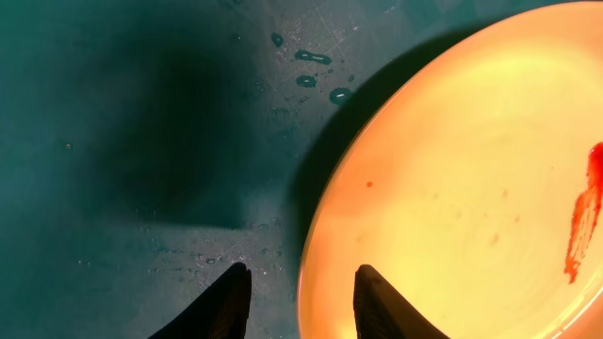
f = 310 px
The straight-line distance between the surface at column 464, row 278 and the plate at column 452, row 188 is 1.9 inches.
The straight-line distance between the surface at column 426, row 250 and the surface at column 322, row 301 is 1.9 inches.
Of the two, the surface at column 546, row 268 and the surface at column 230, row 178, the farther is the surface at column 546, row 268.
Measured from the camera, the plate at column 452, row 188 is 4.9 inches away.
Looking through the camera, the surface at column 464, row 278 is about 5.6 inches away.
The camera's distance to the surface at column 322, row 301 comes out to 4.9 inches.
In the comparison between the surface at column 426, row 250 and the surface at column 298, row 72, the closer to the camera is the surface at column 298, row 72.
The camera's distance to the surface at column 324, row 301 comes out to 5.0 inches.
